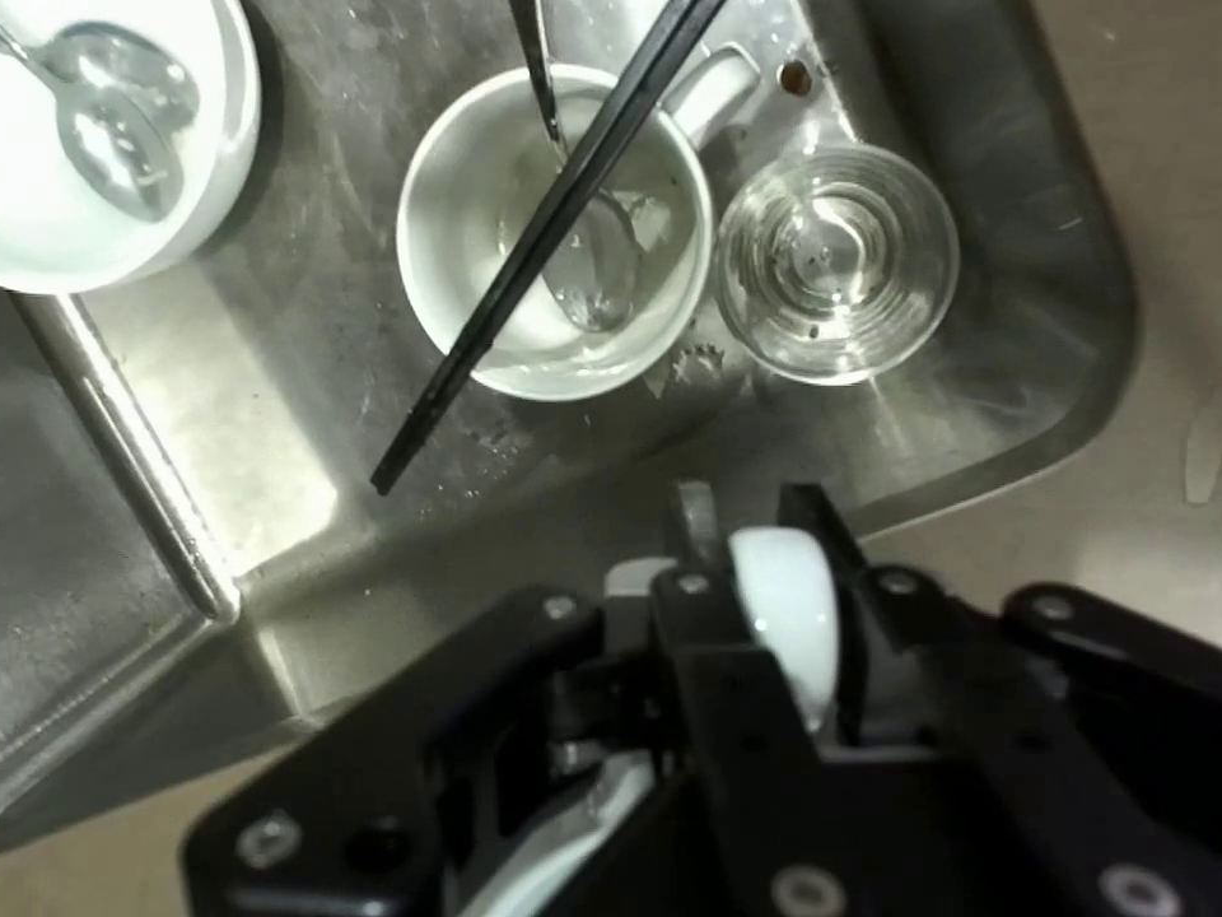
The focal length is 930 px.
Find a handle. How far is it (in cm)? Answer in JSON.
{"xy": [788, 618], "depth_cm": 13.0}
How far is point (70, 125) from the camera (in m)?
0.382
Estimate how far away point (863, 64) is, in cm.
34.8
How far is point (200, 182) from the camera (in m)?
0.367
